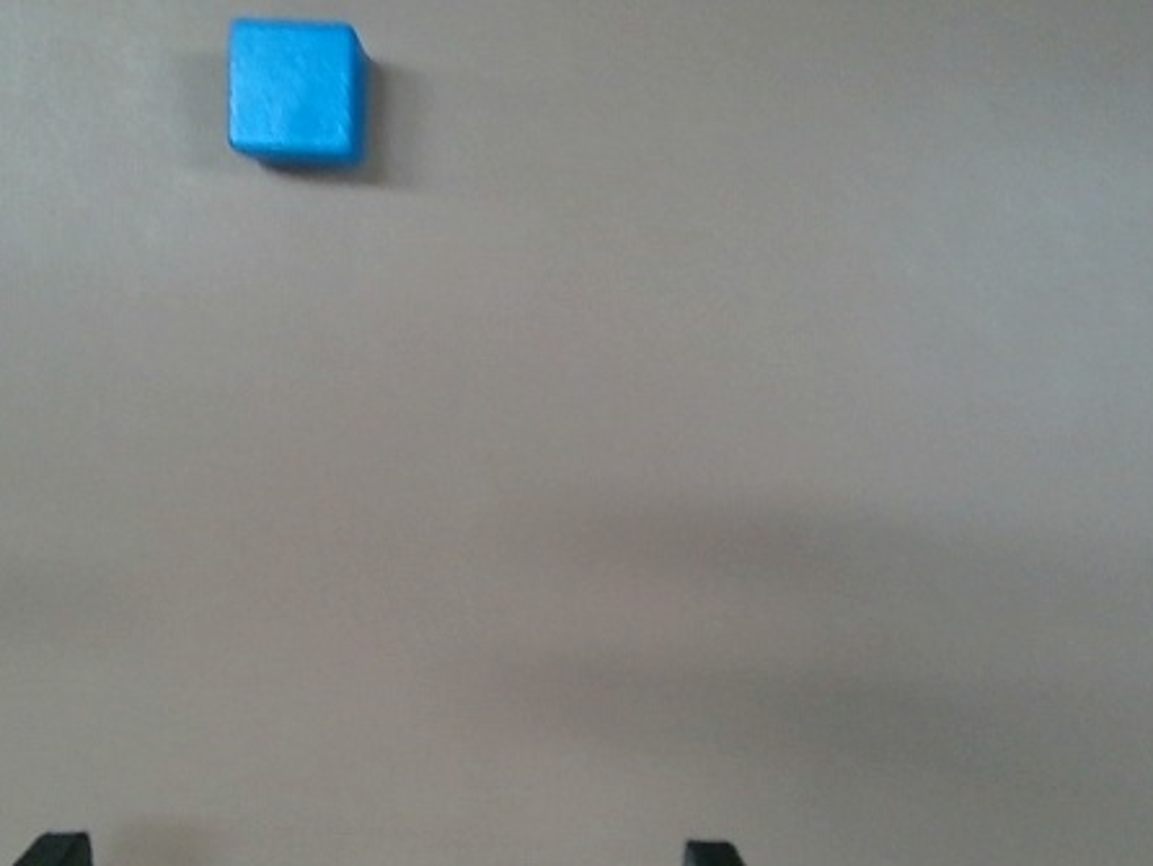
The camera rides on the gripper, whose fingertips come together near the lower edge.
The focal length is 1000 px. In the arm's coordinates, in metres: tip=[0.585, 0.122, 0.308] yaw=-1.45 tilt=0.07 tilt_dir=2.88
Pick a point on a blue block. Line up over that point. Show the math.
Blue block: pixel (298, 76)
Going straight down, the gripper lands at: (450, 509)
Error right in the picture ≈ -0.056 m
Error up in the picture ≈ 0.183 m
Picture right, in the arm's axes = (cos(yaw), sin(yaw)) = (cos(-1.45), sin(-1.45)) = (0.121, -0.993)
Picture up, in the arm's axes = (-sin(yaw), cos(yaw)) = (0.993, 0.121)
Move = error right × picture right + error up × picture up = -0.056 × (0.121, -0.993) + 0.183 × (0.993, 0.121) = (0.175, 0.078) m
Target = tip + move = (0.585, 0.122) + (0.175, 0.078) = (0.760, 0.200) m
Distance to move = √(0.175² + 0.078²) = 0.192 m
Already lined up (within 0.02 m)? 0.192 ≥ 0.02, so no
